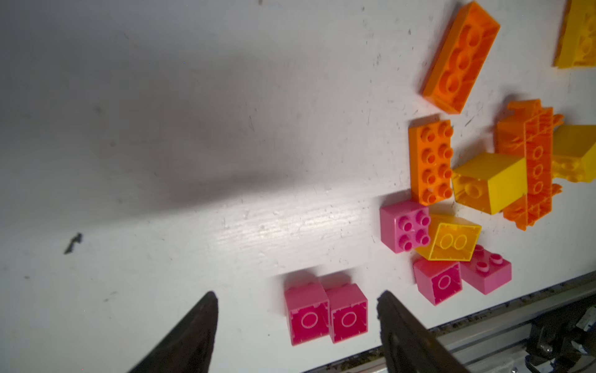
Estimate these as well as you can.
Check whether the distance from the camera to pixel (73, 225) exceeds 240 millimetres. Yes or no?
No
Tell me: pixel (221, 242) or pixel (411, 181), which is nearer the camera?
Pixel (221, 242)
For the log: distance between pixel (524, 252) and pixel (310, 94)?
304 millimetres
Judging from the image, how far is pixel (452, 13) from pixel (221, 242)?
234 millimetres
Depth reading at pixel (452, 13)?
156 millimetres
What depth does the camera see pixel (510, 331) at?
273 millimetres
